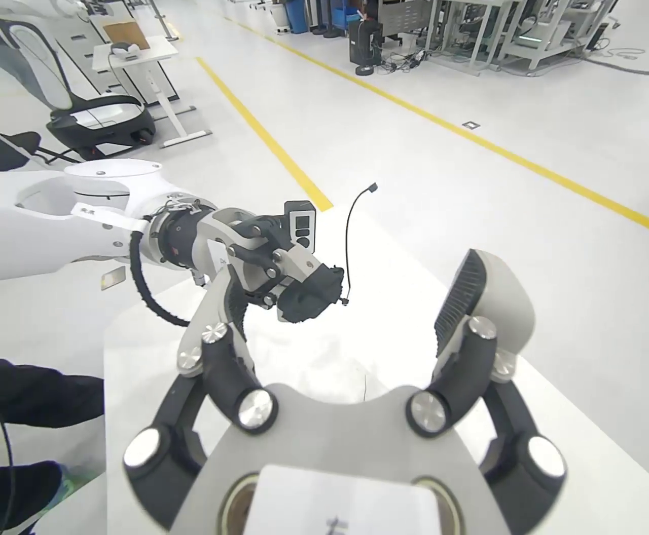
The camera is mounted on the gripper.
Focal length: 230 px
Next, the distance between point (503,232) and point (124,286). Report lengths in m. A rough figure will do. The distance is about 2.35 meters.
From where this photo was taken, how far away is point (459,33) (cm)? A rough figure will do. Maybe 314 centimeters.
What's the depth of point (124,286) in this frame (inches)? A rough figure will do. It's about 54 inches away.
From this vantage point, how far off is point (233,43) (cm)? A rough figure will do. Maybe 427 centimeters.
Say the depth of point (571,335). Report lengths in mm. About 1031 millimeters from the camera.
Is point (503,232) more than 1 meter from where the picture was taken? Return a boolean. true
